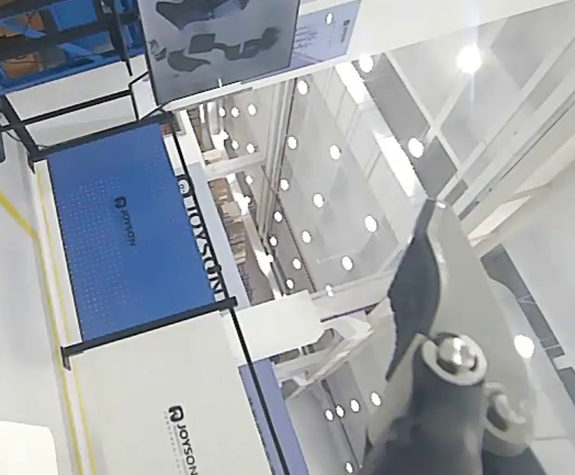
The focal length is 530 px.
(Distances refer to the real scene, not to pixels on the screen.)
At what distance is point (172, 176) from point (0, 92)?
4.070ft

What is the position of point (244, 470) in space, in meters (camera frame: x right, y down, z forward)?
(-0.239, 1.267, 2.989)

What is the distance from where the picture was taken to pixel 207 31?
2.49 m

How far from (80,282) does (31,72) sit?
1.34 m

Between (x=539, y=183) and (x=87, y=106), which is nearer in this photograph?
(x=87, y=106)

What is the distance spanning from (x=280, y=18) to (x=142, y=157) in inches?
56.34

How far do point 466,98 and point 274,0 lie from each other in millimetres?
4751

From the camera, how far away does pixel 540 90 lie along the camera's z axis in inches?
225.77

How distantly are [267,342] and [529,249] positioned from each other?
3344mm

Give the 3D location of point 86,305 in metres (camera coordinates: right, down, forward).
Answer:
(-1.248, 0.439, 3.183)

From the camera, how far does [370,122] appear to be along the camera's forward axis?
7.47 meters

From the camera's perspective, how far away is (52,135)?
11.188 ft

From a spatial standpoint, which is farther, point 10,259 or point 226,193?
point 226,193

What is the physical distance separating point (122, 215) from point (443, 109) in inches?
189.13

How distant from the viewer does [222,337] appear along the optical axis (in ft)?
10.45

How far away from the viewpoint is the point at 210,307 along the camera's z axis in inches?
126.60

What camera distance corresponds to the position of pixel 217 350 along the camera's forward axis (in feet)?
10.37

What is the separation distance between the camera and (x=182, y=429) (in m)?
3.02

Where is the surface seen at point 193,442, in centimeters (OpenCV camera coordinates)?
(-52.2, 115.1, 300.4)

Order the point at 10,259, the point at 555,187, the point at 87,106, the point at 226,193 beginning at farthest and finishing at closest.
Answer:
the point at 226,193, the point at 555,187, the point at 87,106, the point at 10,259

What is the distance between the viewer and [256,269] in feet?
26.65

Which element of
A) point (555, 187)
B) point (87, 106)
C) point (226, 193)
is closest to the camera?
point (87, 106)
